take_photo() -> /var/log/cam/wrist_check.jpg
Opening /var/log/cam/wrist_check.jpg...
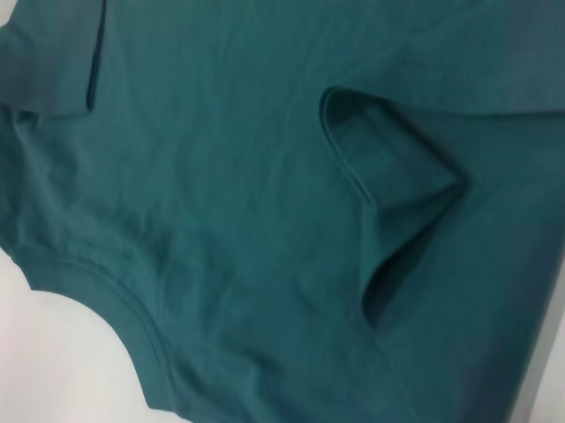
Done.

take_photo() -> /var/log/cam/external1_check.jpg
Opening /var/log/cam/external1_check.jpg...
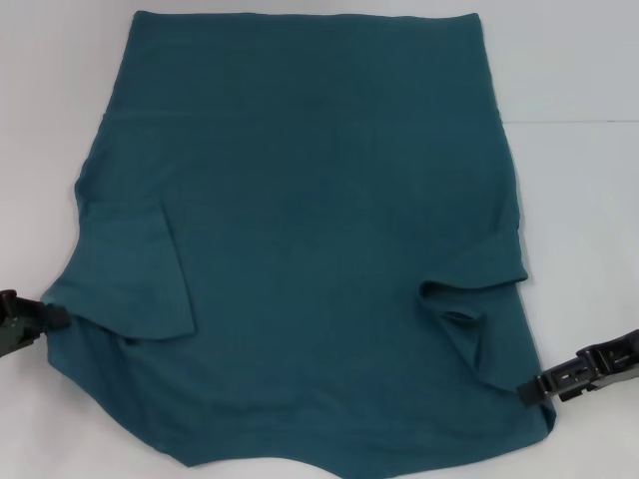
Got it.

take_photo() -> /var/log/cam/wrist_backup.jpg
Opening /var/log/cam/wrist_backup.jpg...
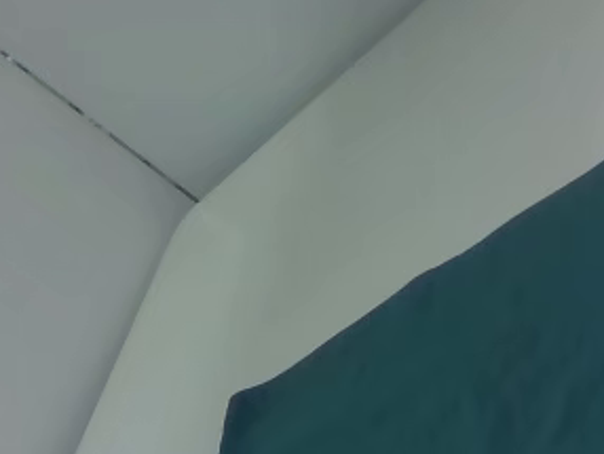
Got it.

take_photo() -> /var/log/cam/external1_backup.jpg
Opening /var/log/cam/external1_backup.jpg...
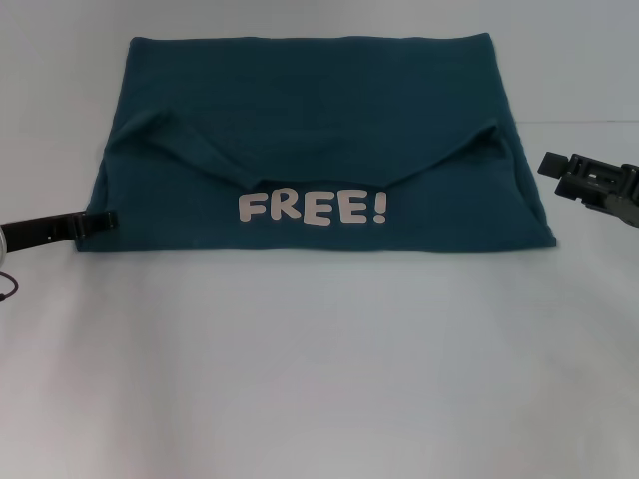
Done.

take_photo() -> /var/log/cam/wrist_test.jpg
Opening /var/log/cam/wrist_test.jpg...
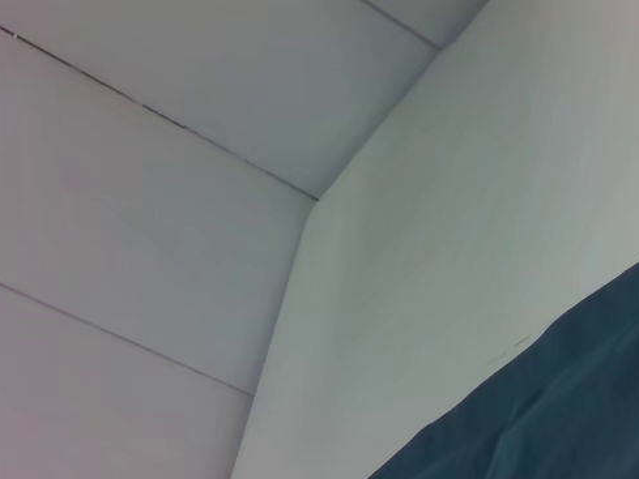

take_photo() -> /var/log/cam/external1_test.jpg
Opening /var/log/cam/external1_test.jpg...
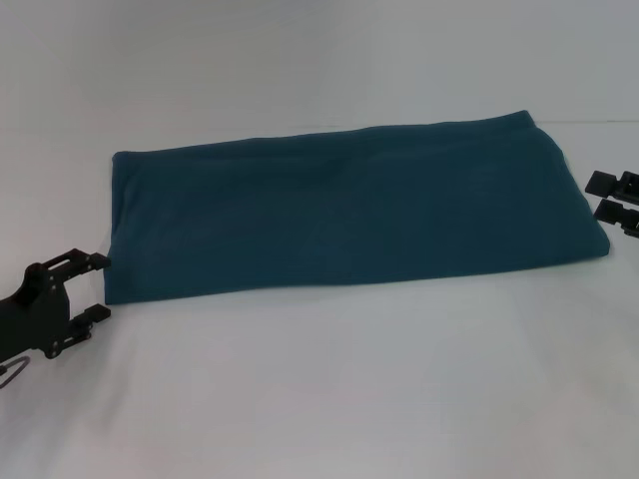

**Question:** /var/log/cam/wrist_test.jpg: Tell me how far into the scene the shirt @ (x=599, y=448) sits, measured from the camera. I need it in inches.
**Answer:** 15.7 inches

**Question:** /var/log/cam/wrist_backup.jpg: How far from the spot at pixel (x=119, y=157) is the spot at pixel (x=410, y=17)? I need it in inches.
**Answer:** 12.7 inches

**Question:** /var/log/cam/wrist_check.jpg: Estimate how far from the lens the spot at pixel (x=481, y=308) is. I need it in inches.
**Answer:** 8.0 inches

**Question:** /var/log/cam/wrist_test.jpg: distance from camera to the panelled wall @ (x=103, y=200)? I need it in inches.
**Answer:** 44.3 inches

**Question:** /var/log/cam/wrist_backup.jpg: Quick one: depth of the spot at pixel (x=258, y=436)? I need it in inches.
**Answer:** 30.0 inches

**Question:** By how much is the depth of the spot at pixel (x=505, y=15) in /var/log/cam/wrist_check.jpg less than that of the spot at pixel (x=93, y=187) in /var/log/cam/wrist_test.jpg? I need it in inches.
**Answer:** 35.8 inches

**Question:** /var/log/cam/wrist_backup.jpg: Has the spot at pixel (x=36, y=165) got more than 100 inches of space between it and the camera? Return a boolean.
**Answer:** false

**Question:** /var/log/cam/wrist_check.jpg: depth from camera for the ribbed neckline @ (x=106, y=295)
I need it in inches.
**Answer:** 13.9 inches

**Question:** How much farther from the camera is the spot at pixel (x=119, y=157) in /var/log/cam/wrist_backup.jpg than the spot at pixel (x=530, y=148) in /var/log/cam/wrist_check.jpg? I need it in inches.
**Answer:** 40.2 inches

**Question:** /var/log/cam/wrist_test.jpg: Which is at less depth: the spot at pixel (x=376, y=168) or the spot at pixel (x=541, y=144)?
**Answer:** the spot at pixel (x=541, y=144)

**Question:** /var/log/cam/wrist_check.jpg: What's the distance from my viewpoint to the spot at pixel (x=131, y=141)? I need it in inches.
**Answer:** 14.0 inches

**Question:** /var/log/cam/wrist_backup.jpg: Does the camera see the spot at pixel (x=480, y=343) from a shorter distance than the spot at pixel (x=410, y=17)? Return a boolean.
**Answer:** true

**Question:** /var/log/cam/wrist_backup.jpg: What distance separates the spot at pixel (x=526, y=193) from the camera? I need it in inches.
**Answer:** 26.7 inches

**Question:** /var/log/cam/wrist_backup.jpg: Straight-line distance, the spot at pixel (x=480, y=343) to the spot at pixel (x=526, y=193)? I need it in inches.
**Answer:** 4.0 inches

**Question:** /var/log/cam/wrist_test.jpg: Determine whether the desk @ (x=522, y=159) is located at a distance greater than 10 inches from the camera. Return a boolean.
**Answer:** true

